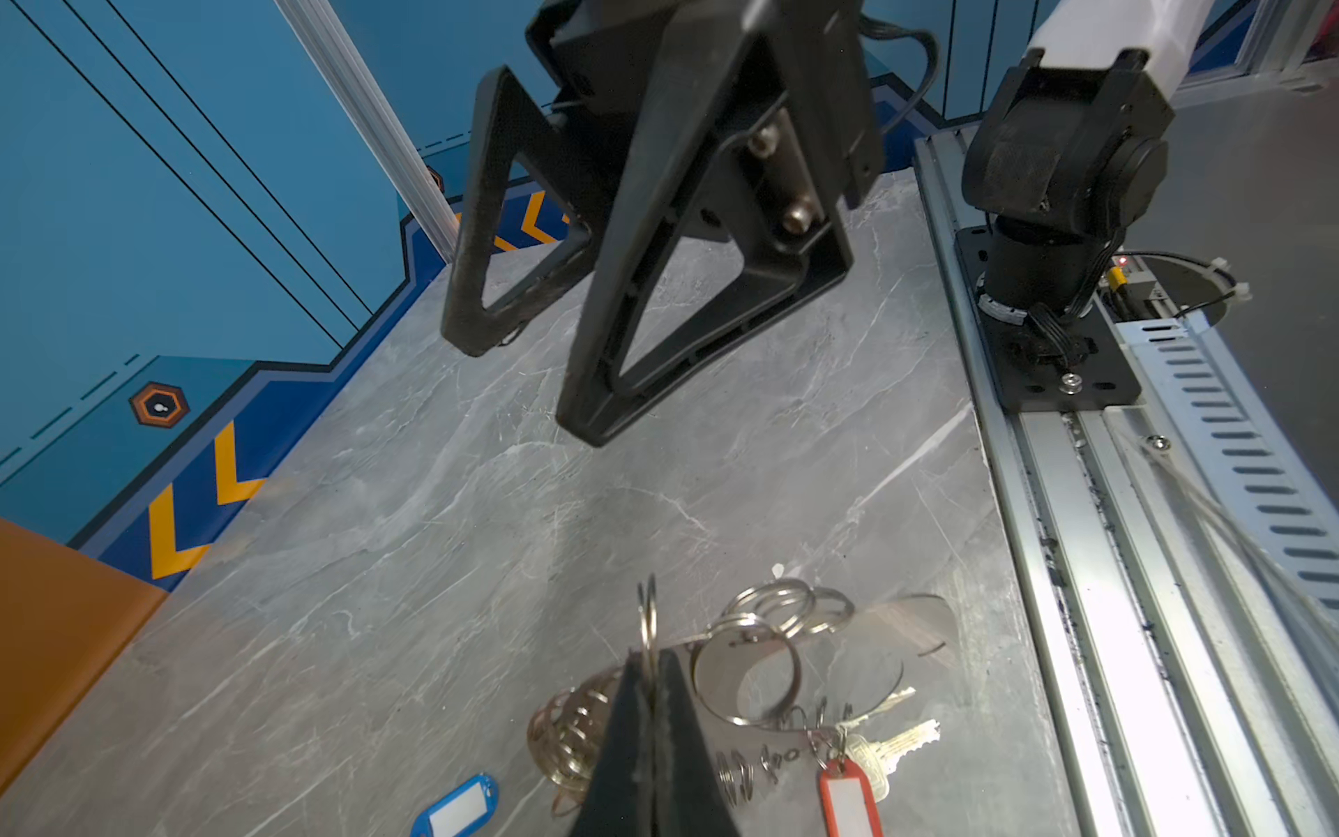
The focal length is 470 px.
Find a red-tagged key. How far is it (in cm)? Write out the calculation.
Pixel: (844, 782)
Edge pixels: (823, 804), (872, 795)
Size in pixels = √((872 − 823)² + (804 − 795)²) = 50 px
Real size ≈ 2.2 cm
Depth = focal length × real size / size in pixels = 470 × 2.2 / 50 = 20.7 cm
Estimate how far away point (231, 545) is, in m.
0.482
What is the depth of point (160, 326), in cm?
49.7
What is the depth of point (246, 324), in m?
0.568
